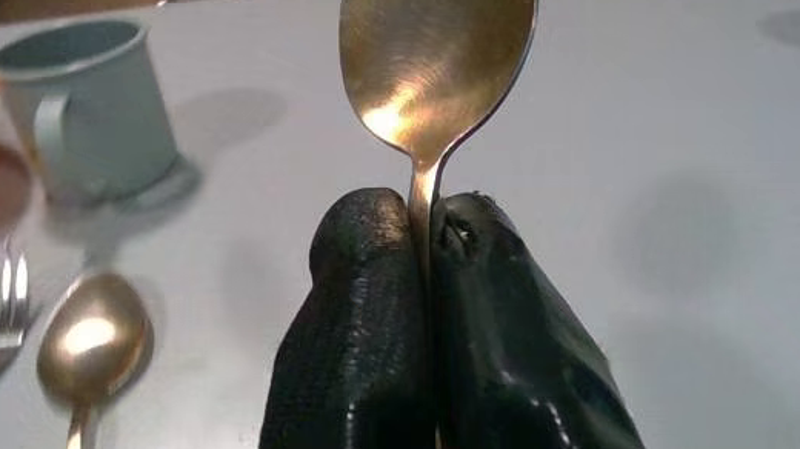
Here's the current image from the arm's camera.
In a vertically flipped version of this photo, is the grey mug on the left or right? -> Left.
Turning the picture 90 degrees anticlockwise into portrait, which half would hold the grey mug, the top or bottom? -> Bottom.
